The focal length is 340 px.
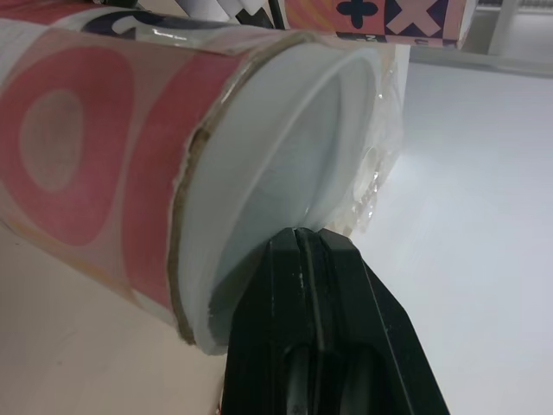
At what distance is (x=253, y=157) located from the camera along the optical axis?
0.06 metres

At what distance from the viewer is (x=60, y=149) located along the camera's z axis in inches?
3.00

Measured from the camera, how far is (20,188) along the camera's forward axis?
84 mm

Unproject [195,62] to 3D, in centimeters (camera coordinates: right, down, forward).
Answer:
(-1.6, -3.0, 6.8)

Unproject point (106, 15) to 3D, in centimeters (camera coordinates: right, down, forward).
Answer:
(-4.4, -5.0, 8.6)

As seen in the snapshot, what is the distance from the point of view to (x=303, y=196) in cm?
9.5

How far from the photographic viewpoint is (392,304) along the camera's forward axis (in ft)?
0.21

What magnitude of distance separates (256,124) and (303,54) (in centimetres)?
2.0

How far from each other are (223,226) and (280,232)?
0.097 ft

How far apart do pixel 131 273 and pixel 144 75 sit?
42 millimetres

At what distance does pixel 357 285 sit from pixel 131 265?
0.05m

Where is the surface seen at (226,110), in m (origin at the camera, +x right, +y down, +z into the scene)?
(-0.009, -0.018, 0.061)

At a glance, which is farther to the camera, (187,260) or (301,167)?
(301,167)

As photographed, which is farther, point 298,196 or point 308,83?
point 298,196

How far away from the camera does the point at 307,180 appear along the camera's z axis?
0.309ft

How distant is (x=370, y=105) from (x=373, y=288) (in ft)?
0.19

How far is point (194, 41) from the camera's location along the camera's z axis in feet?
0.24

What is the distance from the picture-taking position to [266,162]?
0.06 meters

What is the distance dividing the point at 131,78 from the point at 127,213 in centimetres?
2.9

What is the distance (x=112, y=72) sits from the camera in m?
0.07
